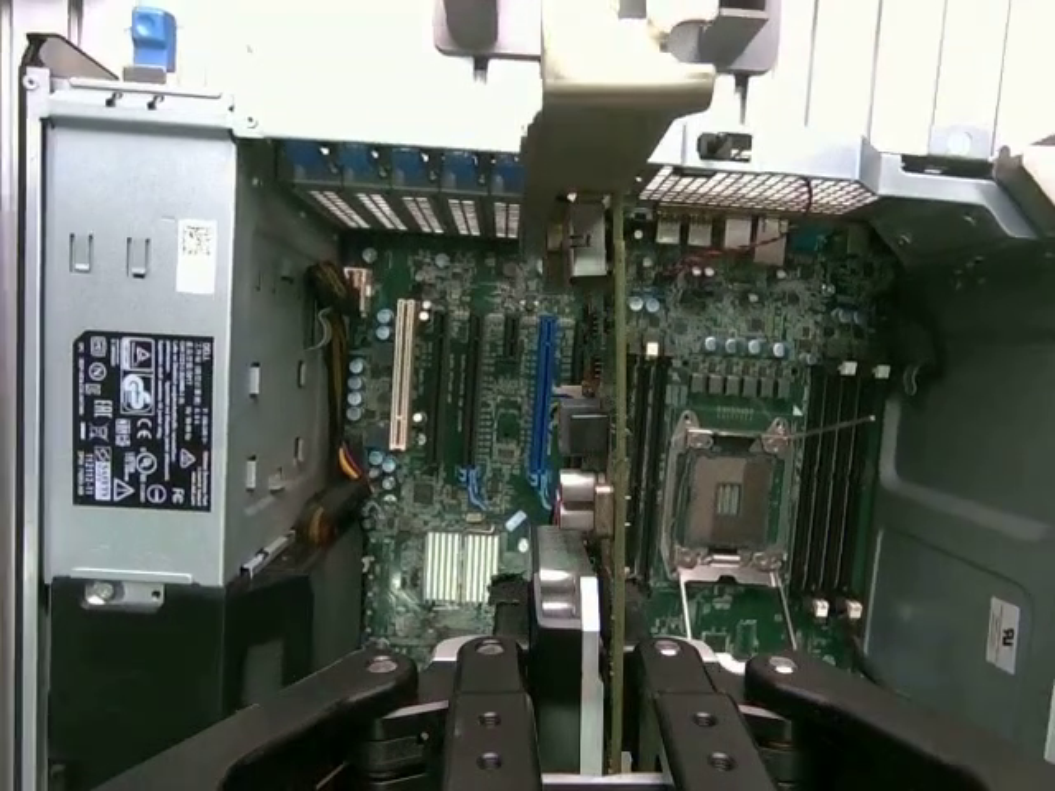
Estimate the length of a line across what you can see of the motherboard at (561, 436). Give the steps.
Real size: about 31.7 cm
Edge pixels: (348, 436), (876, 438)
Apparent size = sqrt((876 - 348)^2 + (438 - 436)^2) = 528 px
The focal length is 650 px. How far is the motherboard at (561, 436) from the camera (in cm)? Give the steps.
Depth = focal length * real size / apparent size = 650 * 31.7 / 528 = 39.0 cm
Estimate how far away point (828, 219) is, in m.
0.35
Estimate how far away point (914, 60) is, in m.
0.40
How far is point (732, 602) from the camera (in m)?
0.40
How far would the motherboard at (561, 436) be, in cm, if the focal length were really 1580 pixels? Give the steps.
Depth = focal length * real size / apparent size = 1580 * 31.7 / 528 = 94.9 cm
